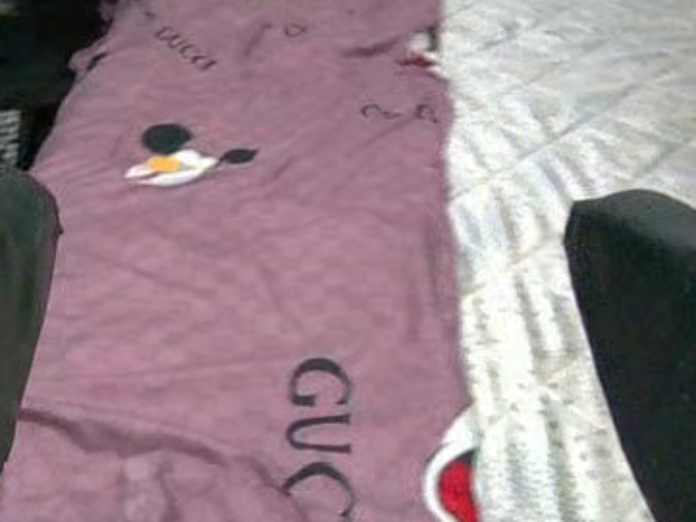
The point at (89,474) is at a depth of 509 mm.
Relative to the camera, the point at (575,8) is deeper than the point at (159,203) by 394 mm.
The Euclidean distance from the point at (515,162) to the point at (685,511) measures 767 mm.
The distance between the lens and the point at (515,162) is 830 mm.
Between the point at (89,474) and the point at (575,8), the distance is 929 mm.
